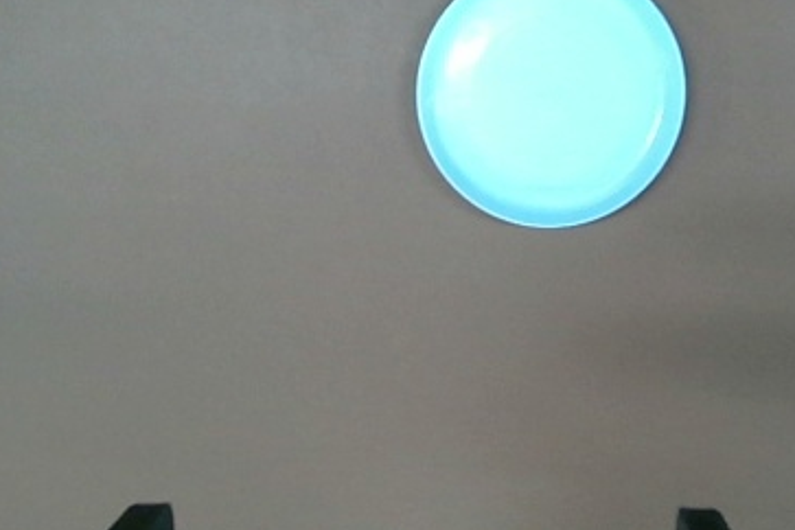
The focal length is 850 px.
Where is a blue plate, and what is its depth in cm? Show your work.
Pixel: (552, 93)
Opposite edges: (417, 93), (686, 93)
Size in the image = 686 − 417 = 269 px
True size ≈ 18.7 cm
Distance from the camera = focal length × true size ÷ size in the image = 850 × 18.7 ÷ 269 = 59.1 cm
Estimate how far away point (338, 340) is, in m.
0.65
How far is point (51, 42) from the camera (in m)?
0.63
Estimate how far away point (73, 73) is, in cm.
63.3
